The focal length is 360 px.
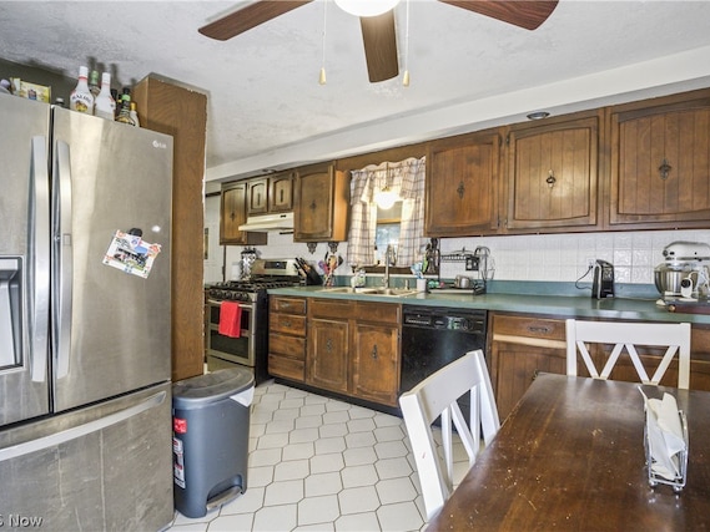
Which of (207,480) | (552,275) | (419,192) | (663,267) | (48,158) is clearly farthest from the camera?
(419,192)

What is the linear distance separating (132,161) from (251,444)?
70.3 inches

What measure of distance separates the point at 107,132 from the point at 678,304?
2709 mm

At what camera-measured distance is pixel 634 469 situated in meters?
0.69

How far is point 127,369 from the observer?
57.7 inches

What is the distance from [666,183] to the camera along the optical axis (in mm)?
2033

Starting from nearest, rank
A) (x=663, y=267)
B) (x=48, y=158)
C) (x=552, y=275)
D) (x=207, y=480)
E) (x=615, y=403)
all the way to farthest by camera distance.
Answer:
(x=615, y=403), (x=48, y=158), (x=207, y=480), (x=663, y=267), (x=552, y=275)

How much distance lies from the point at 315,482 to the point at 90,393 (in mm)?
1163

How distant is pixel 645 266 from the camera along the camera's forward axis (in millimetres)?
2332

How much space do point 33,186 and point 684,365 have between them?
2.33 metres

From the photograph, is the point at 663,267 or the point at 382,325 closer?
the point at 663,267

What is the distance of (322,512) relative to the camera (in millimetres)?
1685

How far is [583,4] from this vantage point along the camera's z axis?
5.05 ft

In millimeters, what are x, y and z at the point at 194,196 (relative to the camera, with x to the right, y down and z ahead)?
(-904, -395, 2069)

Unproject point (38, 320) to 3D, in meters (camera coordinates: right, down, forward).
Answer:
(-1.03, 0.18, 1.22)

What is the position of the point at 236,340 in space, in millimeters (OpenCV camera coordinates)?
(-1124, 712, 3484)

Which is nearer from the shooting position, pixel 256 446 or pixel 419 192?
pixel 256 446

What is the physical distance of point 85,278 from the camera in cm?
134

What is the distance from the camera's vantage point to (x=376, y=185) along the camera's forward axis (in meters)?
3.38

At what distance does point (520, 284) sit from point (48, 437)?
279 cm

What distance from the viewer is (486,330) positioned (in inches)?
90.6

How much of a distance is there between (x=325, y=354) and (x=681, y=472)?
2.56 meters
